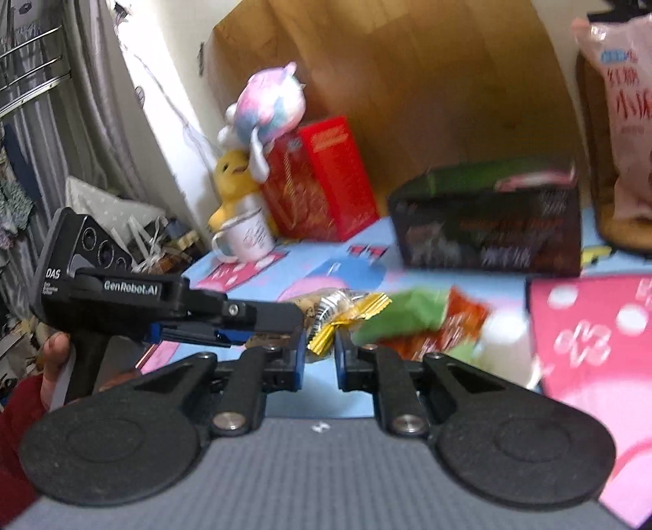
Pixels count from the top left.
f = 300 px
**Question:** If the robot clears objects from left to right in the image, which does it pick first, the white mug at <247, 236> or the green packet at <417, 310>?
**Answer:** the white mug

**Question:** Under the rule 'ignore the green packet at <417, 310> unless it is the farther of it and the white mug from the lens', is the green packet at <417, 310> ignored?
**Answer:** yes

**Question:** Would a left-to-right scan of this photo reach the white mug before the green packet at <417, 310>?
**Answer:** yes

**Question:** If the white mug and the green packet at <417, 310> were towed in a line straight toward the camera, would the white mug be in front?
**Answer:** no

